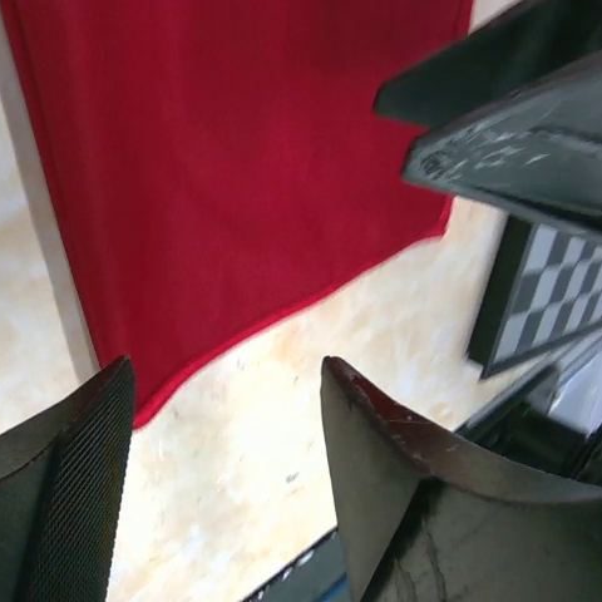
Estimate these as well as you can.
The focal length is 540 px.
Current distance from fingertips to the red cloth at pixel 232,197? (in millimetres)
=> I estimate 94 mm.
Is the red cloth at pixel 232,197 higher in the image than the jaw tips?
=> Yes.
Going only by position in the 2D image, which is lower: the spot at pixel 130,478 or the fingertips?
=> The spot at pixel 130,478 is lower in the 2D image.
